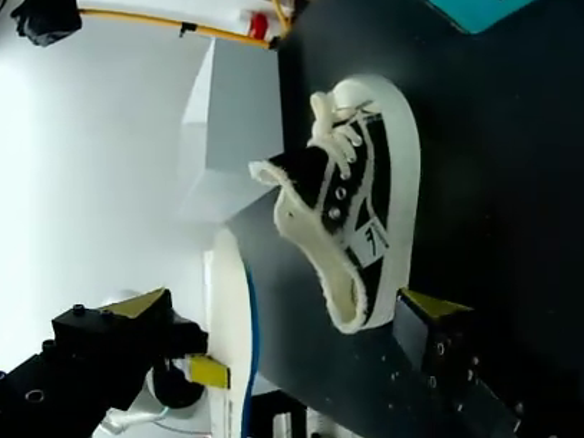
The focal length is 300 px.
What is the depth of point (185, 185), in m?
0.787
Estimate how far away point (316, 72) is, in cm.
46.0
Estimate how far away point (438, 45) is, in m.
0.247
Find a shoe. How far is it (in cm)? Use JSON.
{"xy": [346, 206], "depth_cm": 24.7}
